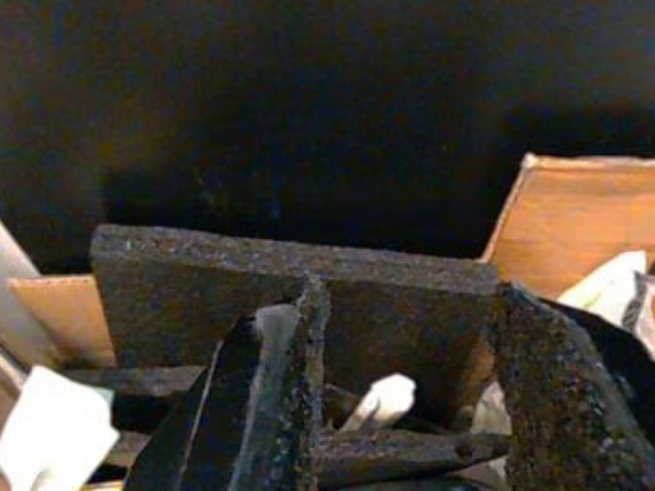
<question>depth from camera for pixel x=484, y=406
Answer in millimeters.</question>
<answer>Maybe 400 millimeters.</answer>
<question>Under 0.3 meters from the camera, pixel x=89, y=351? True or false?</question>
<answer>False</answer>
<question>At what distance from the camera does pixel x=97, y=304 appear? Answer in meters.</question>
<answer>0.395 meters.</answer>
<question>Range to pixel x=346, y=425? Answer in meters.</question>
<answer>Maybe 0.415 meters.</answer>
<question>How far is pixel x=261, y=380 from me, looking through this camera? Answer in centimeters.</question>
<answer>About 7.6 centimeters.</answer>
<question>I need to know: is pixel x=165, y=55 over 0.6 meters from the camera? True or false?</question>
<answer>False</answer>
